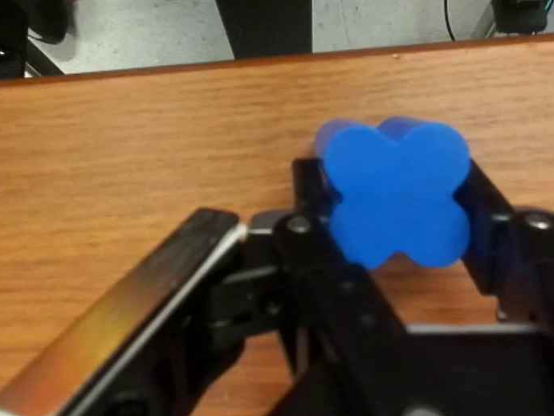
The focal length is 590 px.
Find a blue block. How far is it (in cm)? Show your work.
Pixel: (397, 165)
Edge pixels: (391, 118), (394, 252)
Size in the image = √((394 − 391)² + (252 − 118)²) = 134 px
True size ≈ 3.8 cm
Distance = focal length × true size / size in the image = 590 × 3.8 / 134 = 16.7 cm
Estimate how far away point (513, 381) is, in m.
0.086
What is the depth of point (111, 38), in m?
1.055
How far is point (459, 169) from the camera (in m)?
0.155
